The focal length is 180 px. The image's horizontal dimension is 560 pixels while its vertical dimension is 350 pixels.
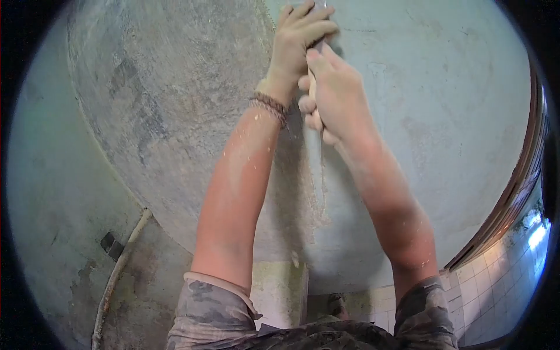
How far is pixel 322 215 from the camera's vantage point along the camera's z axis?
1.593ft

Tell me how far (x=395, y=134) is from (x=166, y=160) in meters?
0.546

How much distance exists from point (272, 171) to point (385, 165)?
0.277 metres

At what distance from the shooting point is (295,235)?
0.567 metres

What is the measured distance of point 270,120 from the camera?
0.686 feet

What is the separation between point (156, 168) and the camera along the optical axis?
0.435 metres

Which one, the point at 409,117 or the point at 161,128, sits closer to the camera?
the point at 409,117

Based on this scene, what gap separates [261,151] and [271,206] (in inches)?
11.45

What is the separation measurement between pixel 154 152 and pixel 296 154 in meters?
0.374

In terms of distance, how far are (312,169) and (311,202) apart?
10.9cm

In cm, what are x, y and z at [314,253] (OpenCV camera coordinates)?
(12.9, 29.6, 64.6)

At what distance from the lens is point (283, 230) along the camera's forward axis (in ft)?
1.810

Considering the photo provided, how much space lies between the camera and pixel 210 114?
320 millimetres

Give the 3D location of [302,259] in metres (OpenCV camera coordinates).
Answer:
(0.087, 0.337, 0.683)

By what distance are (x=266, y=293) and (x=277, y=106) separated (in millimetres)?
716

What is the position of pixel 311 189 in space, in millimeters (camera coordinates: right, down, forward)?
(72, 30, 425)

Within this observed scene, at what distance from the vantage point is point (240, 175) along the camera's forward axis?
0.197 metres

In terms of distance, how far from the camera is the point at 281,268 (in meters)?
0.708

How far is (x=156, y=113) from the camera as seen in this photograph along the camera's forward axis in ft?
1.047
